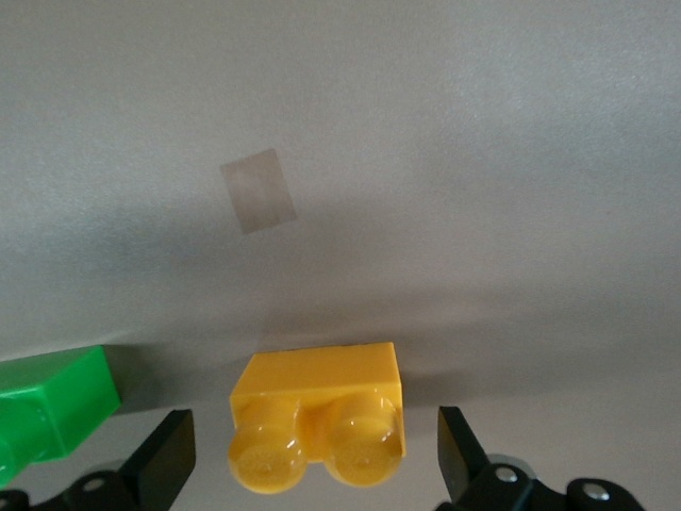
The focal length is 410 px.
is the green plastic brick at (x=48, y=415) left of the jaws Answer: yes
